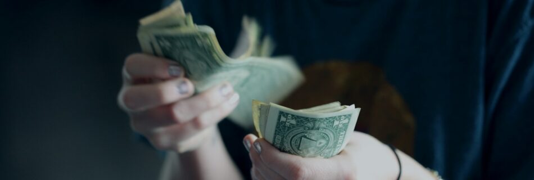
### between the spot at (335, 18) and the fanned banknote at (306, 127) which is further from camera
the spot at (335, 18)

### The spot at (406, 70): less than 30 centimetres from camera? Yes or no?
no

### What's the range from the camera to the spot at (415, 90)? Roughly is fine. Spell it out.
sixty-seven centimetres

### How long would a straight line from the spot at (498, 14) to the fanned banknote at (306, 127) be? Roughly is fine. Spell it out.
twenty-five centimetres

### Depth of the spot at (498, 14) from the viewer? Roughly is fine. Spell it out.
sixty centimetres

